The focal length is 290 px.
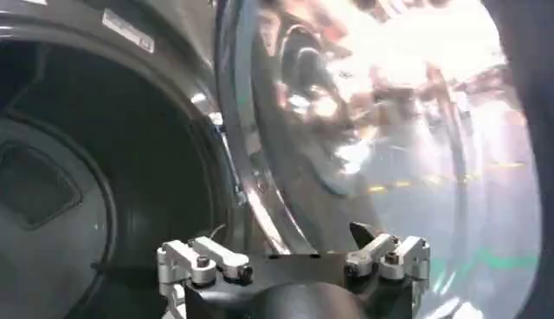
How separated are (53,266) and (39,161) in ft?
1.005

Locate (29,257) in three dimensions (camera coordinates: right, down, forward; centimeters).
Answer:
(-70.5, 26.6, 80.7)

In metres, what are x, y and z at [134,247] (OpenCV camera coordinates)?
(-0.443, 0.260, 0.879)

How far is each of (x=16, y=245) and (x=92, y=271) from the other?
0.206m

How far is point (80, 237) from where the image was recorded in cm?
85.8

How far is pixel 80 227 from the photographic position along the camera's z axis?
0.859 metres

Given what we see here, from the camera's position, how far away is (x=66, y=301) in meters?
0.830

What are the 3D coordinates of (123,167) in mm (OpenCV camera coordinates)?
(-458, 13, 843)

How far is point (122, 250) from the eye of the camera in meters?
0.883

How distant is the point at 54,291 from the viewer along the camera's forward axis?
813mm

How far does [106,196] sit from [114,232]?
11.7 cm

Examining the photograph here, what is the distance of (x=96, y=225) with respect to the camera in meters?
0.878

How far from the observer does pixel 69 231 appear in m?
0.849

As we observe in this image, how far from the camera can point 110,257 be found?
885 mm

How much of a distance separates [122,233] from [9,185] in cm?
31.8

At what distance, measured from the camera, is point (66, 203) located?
845mm
